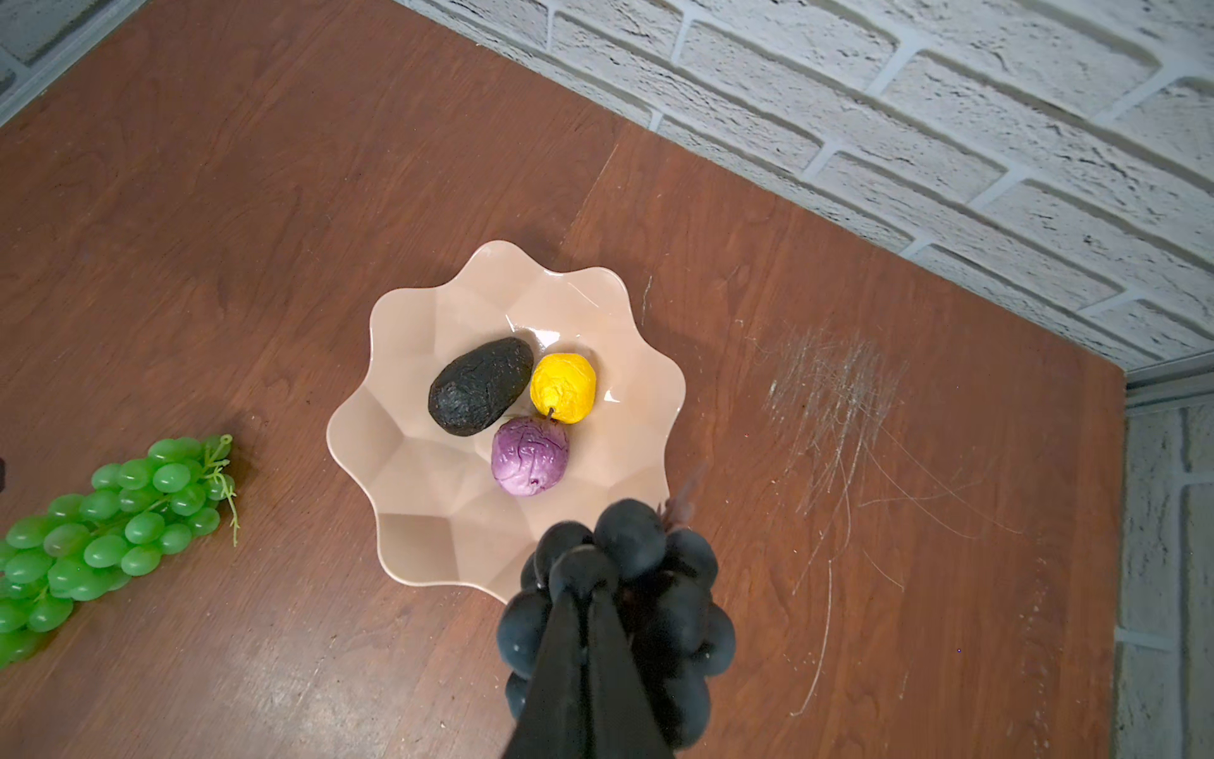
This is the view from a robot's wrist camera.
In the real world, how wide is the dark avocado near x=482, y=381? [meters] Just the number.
0.051
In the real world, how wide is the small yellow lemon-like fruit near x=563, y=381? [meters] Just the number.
0.053
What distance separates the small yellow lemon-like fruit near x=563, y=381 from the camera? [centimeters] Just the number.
33.6
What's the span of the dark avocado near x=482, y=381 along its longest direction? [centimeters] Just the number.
8.8
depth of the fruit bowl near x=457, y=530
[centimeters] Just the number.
31.7
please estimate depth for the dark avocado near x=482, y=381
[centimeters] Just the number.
31.6
